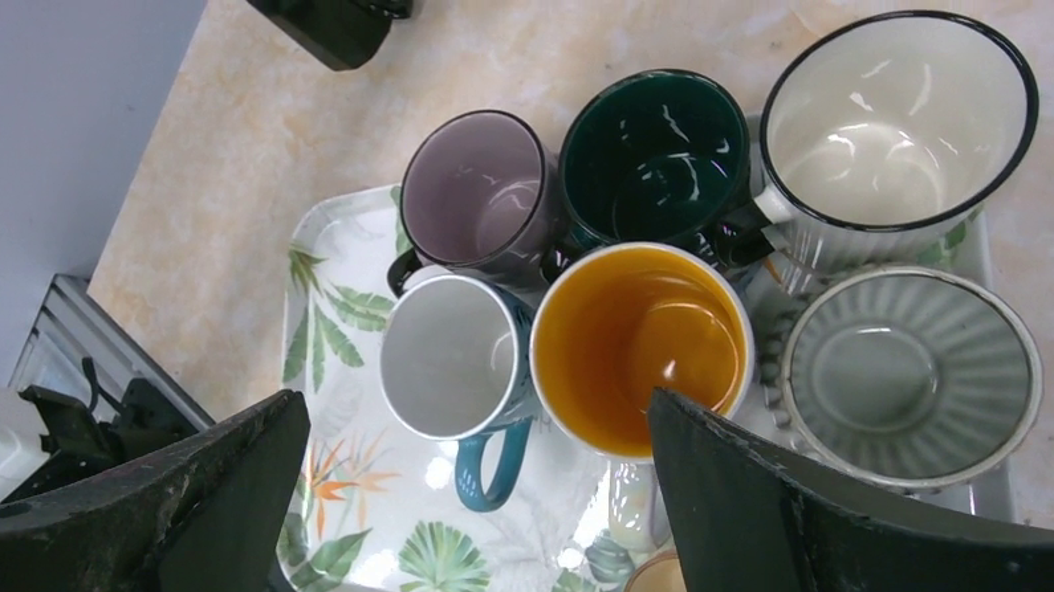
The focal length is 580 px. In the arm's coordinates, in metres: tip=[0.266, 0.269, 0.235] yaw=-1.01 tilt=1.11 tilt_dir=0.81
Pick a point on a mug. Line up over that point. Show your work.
Mug: at (458, 390)
Spot straight below the gripper: (596, 412)
Error right in the image ≈ -0.083 m
Error up in the image ≈ 0.013 m
Image right, in the arm's axes = (cos(yaw), sin(yaw)) = (cos(-1.01), sin(-1.01)) = (0.532, -0.847)
Image up, in the arm's axes = (-sin(yaw), cos(yaw)) = (0.847, 0.532)
Move = error right × image right + error up × image up = -0.083 × (0.532, -0.847) + 0.013 × (0.847, 0.532) = (-0.033, 0.077) m
Target = tip + move = (0.266, 0.269) + (-0.033, 0.077) = (0.233, 0.346) m
Length of the move = √((-0.033)² + 0.077²) = 0.084 m
Lined up before moving (within 0.02 m)? 0.084 ≥ 0.02, so no
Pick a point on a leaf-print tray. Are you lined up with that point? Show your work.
Leaf-print tray: at (513, 570)
Spot straight below the gripper: (596, 412)
Error right in the image ≈ -0.087 m
Error up in the image ≈ -0.097 m
Image right, in the arm's axes = (cos(yaw), sin(yaw)) = (cos(-1.01), sin(-1.01)) = (0.532, -0.847)
Image up, in the arm's axes = (-sin(yaw), cos(yaw)) = (0.847, 0.532)
Move = error right × image right + error up × image up = -0.087 × (0.532, -0.847) + (-0.097) × (0.847, 0.532) = (-0.128, 0.022) m
Target = tip + move = (0.266, 0.269) + (-0.128, 0.022) = (0.138, 0.291) m
Length of the move = √((-0.128)² + 0.022²) = 0.130 m
Lined up (within 0.02 m)? 0.130 ≥ 0.02, so no
